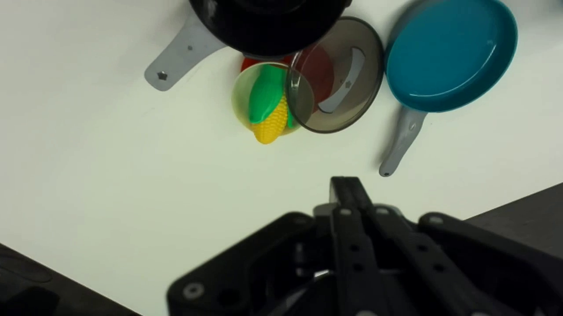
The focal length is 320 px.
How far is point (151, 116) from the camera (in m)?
0.372
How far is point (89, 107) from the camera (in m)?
0.363
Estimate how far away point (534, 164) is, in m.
0.420
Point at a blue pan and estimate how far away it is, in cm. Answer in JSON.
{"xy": [454, 35], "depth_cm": 30.9}
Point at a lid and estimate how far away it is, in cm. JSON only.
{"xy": [337, 67], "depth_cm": 29.7}
